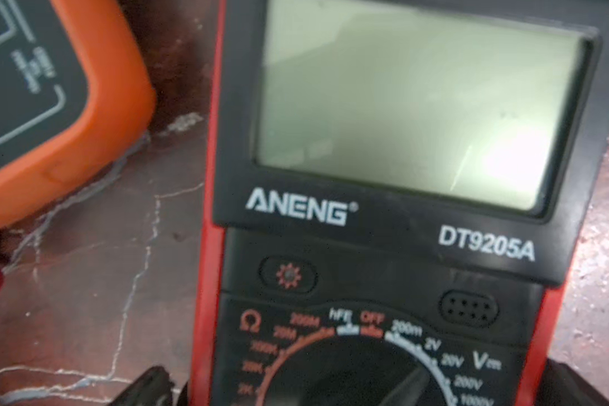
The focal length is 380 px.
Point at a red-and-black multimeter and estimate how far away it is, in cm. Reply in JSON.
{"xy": [429, 37], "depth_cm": 7.1}
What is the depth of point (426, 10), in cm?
7.0
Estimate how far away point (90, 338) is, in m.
0.132
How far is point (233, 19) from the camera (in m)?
0.072
